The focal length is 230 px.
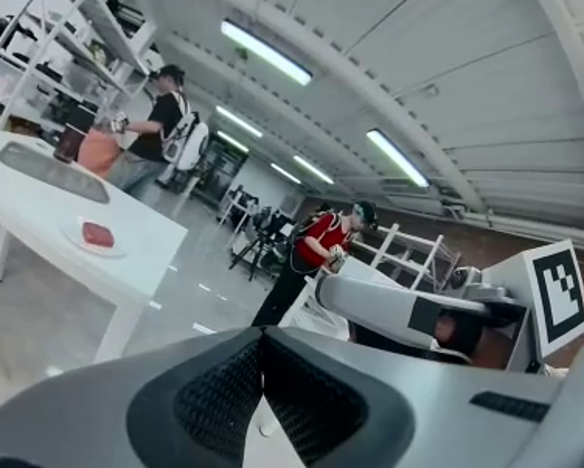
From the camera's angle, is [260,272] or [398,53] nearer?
[398,53]

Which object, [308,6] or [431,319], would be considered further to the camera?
[308,6]

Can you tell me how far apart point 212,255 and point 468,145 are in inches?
147.15

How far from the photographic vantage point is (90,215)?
478 millimetres

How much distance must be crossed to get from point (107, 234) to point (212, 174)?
4629 millimetres

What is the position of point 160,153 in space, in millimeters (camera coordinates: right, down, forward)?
(-1025, -626, 1591)

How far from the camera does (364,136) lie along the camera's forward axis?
3.603m

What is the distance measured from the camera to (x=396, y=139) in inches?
123.99

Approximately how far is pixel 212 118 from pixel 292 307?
4.460m

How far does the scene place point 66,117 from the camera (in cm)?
172.1

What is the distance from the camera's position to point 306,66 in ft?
8.569

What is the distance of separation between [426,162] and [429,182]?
351 mm

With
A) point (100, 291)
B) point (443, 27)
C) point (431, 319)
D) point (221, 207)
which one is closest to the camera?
point (431, 319)

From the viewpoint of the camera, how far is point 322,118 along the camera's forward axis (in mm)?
3831

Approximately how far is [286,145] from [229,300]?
3.604 meters

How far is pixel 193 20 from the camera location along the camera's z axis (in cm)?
248.5

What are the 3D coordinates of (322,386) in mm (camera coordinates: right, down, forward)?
(11, 52, 75)

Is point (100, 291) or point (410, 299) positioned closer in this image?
point (410, 299)

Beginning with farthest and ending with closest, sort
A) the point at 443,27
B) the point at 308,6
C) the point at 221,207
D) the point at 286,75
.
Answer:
the point at 221,207
the point at 286,75
the point at 308,6
the point at 443,27

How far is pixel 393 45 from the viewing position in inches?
67.14

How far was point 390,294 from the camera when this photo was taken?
0.467 feet

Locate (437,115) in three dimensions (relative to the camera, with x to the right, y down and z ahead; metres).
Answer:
(1.673, -1.277, 2.270)

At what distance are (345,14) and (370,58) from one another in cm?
53.9
